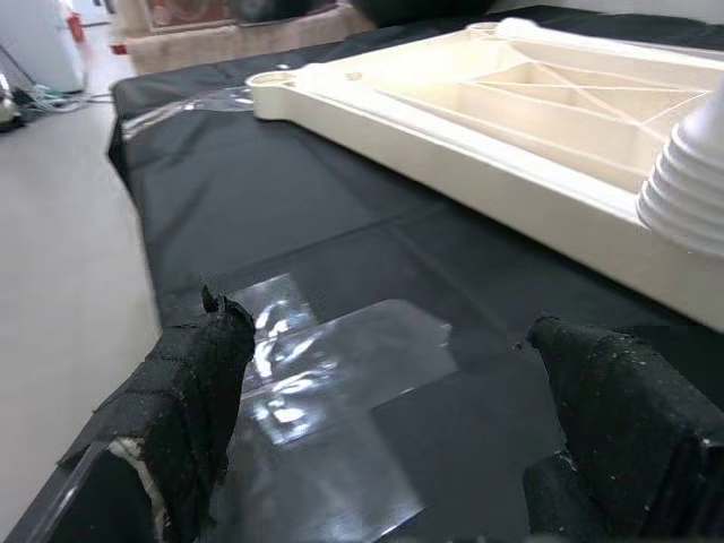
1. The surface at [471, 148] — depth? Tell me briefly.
The depth of the surface at [471, 148] is 0.309 m.
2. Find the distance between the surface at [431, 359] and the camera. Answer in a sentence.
The estimated depth of the surface at [431, 359] from the camera is 0.213 m.
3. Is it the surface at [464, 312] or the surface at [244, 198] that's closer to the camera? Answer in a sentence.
Between the surface at [464, 312] and the surface at [244, 198], the one that comes first in depth is the surface at [464, 312].
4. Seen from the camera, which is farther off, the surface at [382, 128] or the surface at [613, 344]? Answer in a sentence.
From the camera's viewpoint, the farther of the surface at [382, 128] and the surface at [613, 344] is the surface at [382, 128].
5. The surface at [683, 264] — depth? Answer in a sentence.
The surface at [683, 264] has a depth from the camera of 0.212 m.
